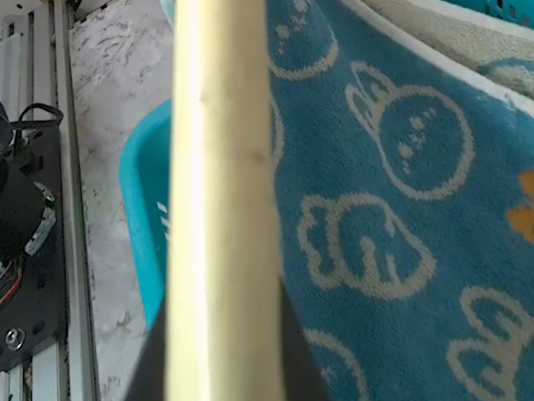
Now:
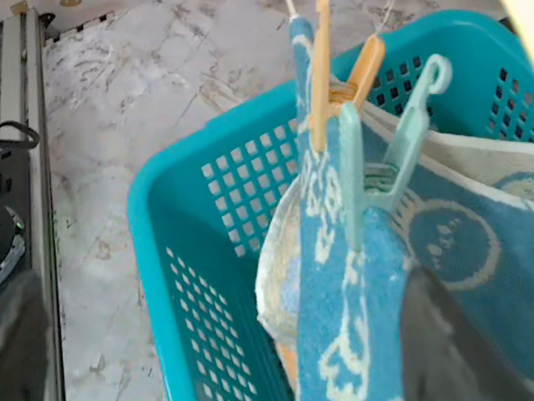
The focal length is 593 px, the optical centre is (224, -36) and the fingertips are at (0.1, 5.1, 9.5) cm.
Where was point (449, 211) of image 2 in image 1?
[425, 98]
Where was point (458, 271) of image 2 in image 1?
[427, 178]
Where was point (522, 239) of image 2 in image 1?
[498, 141]
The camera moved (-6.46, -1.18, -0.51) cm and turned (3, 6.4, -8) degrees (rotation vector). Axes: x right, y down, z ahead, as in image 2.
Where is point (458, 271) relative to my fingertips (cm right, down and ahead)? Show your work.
Match in image 1: (427, 178)
Lens distortion: small
With the camera's turn undone = (427, 178) rotated by (-3, -6.4, 8) degrees = (326, 229)
Shift in x = 326 − 458 = -132 px
Pixels from centre = 326 − 224 = 102 px
Depth = (focal length × move right − pixels from centre × move ahead) ÷ shift = (593 × (-6.46) − 102 × (-0.51)) ÷ (-132) = (-3830.78 − (-52.02)) ÷ (-132) = -3778.76 ÷ (-132) = 28.6 cm
Right of the camera ≈ 11.3 cm
Down from the camera ≈ 13.8 cm
Offset = (right, down, depth) − fingertips = (11.3, 13.8, 28.6) − (0.1, 5.1, 9.5) = (11.2, 8.7, 19.1) cm
Is that point where the fingertips would close? no
